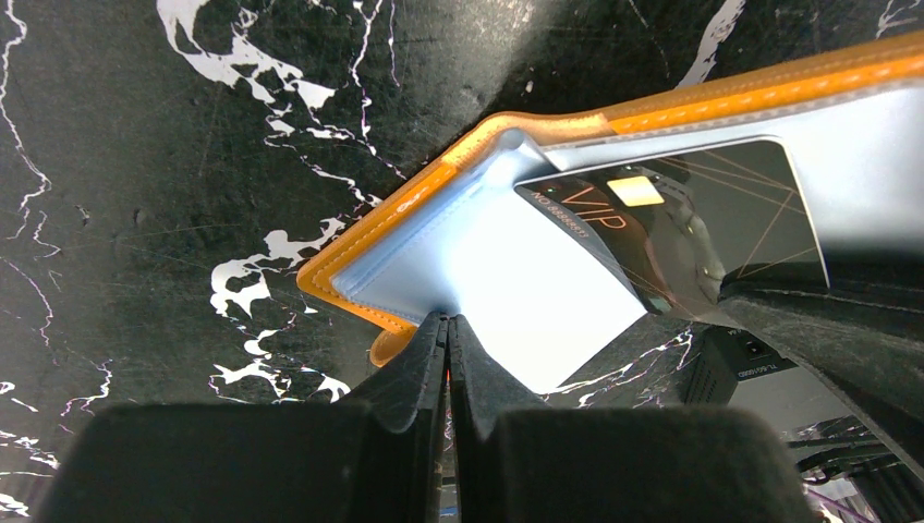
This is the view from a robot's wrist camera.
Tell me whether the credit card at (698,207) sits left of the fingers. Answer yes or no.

No

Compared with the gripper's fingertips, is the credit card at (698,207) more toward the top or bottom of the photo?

Top

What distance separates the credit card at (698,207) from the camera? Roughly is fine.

Approx. 0.10 metres

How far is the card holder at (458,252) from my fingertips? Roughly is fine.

Approx. 0.03 metres

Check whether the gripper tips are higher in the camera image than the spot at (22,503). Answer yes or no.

Yes

